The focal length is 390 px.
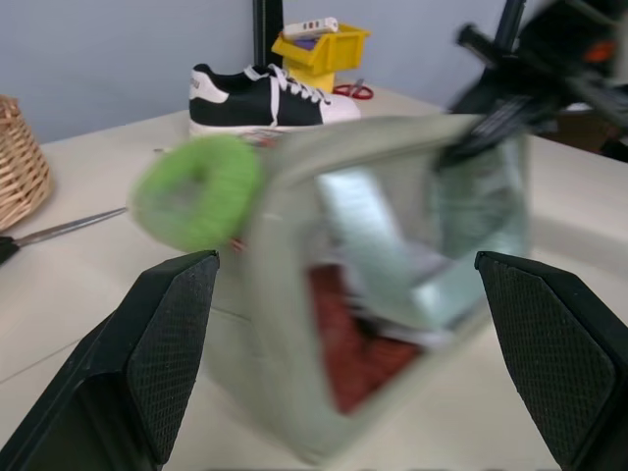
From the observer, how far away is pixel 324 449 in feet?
0.649

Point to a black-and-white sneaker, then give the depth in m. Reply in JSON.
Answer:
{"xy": [257, 96], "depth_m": 0.537}

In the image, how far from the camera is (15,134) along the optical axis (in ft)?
1.304

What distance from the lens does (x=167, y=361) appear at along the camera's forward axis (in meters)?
0.069

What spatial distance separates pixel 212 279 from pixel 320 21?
775 millimetres

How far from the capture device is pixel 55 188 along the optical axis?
469mm

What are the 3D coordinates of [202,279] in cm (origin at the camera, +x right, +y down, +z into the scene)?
(-2.6, 1.0, 9.0)

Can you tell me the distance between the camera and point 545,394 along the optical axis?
7.3 cm

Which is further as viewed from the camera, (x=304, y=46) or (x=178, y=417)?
(x=304, y=46)

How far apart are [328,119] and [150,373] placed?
1.812 ft

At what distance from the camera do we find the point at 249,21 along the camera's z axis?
93.0 cm

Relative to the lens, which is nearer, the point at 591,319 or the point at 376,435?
the point at 591,319

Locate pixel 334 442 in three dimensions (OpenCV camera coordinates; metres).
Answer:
(0.011, 0.107, 0.202)

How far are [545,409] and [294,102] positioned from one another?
541mm

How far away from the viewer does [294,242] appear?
16.3 centimetres

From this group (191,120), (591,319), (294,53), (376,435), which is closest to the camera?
(591,319)

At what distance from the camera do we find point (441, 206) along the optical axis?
0.219 m
